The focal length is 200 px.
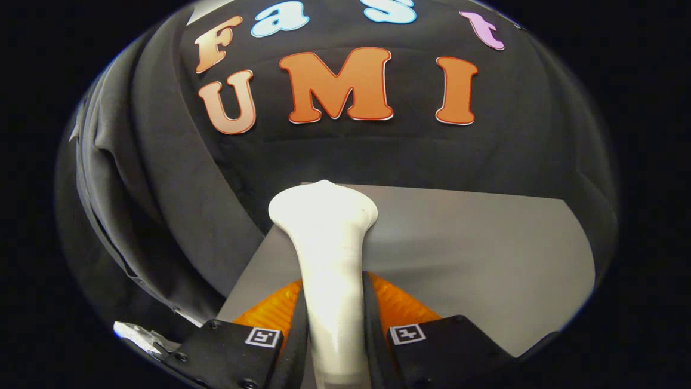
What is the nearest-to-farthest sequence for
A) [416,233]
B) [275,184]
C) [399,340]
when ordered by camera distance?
[399,340] → [416,233] → [275,184]

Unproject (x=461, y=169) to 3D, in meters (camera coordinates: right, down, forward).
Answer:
(0.533, -0.137, 0.780)

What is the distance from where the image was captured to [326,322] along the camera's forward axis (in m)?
0.087

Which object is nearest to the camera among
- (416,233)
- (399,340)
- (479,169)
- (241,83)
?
(399,340)

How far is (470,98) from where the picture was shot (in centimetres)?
56.6

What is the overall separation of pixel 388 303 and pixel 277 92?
31.78 inches

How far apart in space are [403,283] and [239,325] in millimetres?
164

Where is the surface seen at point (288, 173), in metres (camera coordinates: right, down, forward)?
(-0.271, -0.116, 0.903)

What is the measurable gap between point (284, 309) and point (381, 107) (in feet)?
2.397

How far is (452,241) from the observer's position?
0.696 ft

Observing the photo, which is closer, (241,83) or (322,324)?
(322,324)

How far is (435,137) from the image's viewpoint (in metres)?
0.709

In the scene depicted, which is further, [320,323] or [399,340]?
[320,323]

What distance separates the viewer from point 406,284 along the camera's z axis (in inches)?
6.86

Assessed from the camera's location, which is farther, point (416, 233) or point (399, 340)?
point (416, 233)

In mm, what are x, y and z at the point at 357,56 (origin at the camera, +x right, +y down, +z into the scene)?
(47, -554, 516)

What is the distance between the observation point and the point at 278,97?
64.7cm

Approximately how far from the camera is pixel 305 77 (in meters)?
0.582

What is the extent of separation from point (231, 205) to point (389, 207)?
0.683 feet

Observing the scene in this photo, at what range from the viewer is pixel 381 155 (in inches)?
31.16

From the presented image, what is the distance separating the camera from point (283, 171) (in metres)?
0.899

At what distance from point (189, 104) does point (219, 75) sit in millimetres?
281
